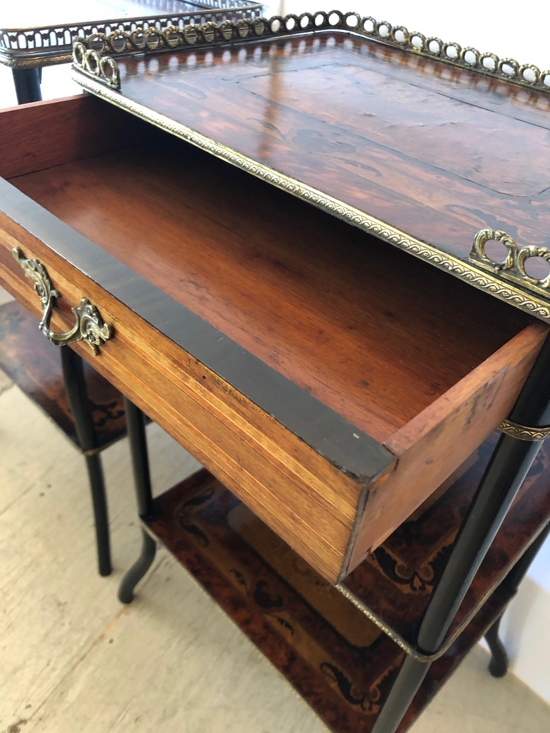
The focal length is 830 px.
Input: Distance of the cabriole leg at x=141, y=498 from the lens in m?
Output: 1.16 meters
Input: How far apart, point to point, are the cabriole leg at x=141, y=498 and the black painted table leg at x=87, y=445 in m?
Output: 0.11 meters
